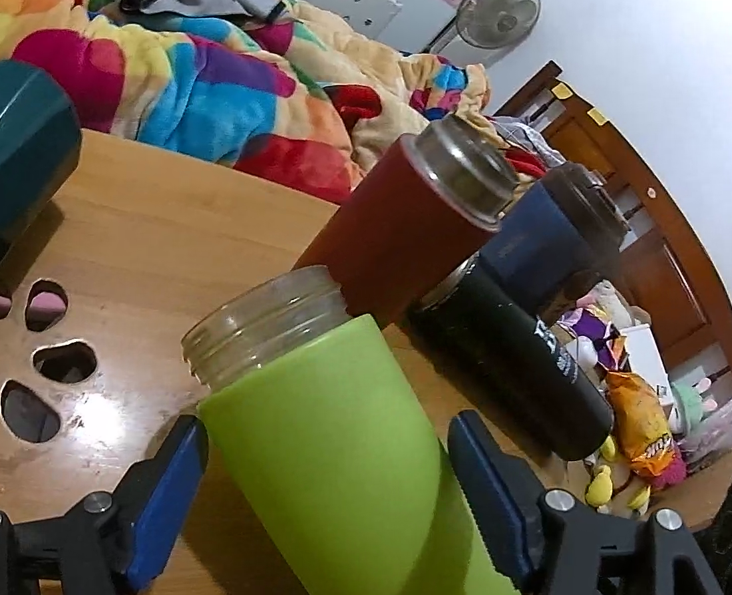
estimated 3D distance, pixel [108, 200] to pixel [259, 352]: 148 millimetres
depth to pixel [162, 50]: 341 millimetres
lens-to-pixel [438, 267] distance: 181 millimetres
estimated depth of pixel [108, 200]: 183 millimetres
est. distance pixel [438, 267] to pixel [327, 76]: 585 millimetres
